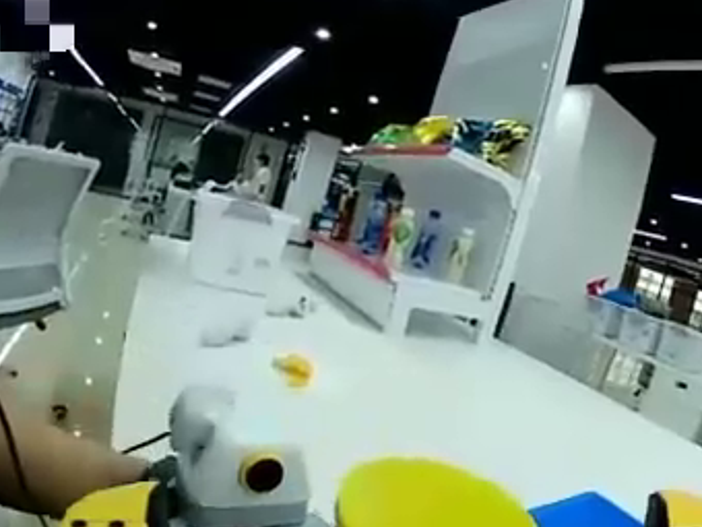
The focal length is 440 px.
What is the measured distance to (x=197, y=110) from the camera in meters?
6.353

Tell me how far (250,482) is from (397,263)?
107.0 cm

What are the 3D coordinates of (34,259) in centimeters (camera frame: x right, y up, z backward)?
(-107.9, 2.9, -118.9)

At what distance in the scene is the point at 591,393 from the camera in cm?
106.2

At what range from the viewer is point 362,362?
2.935 feet

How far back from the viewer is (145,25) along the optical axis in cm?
452.2

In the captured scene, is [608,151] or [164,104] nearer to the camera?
[608,151]

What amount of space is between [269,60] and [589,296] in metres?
4.581

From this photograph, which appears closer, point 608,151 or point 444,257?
point 444,257

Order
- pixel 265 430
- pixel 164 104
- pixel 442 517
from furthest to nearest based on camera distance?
1. pixel 164 104
2. pixel 265 430
3. pixel 442 517

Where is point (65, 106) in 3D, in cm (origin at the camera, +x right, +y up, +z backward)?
(-454.8, 247.3, -544.4)

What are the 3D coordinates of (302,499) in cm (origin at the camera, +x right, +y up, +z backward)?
(-3.2, -13.8, -23.1)

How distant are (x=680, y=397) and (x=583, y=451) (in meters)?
1.830

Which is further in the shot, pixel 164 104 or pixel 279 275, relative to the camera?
pixel 164 104

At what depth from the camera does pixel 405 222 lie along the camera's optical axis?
125.3 cm

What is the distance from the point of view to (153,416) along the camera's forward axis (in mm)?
472

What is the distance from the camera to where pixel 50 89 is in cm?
524.3

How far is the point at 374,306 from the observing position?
4.107ft

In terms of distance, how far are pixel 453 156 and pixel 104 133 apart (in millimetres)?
6453

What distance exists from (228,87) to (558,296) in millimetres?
5675

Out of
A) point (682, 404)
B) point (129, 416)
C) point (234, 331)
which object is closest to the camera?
point (129, 416)

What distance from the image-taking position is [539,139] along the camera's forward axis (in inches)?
48.99

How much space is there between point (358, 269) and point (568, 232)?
2119 mm
